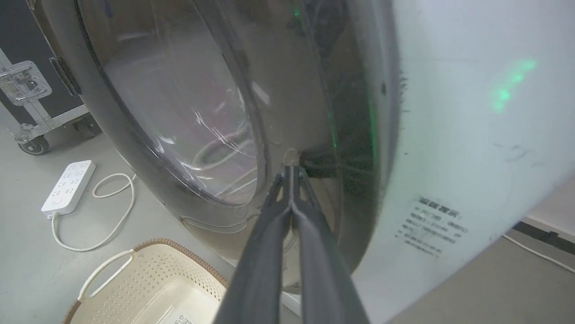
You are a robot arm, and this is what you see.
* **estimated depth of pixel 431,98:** 9.9 centimetres
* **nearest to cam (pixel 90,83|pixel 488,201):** pixel 488,201
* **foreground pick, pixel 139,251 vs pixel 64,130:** pixel 139,251
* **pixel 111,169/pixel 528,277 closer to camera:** pixel 528,277
